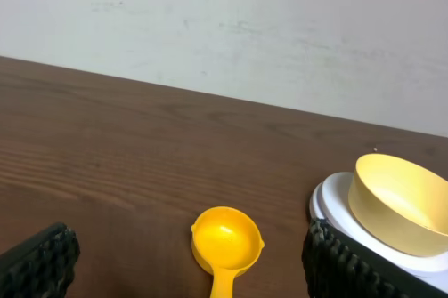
> How far does the hand need to go straight ahead to be even with the white scale located at (x=441, y=270) (mm)? Roughly is fine.
About 120mm
> Guess how far the pale yellow bowl located at (x=415, y=212) is from the lens. (Unit: mm) Roughly is fine.
About 329mm
> According to the camera on the gripper, do we move up or down to point at the white scale located at (x=441, y=270)?
Down
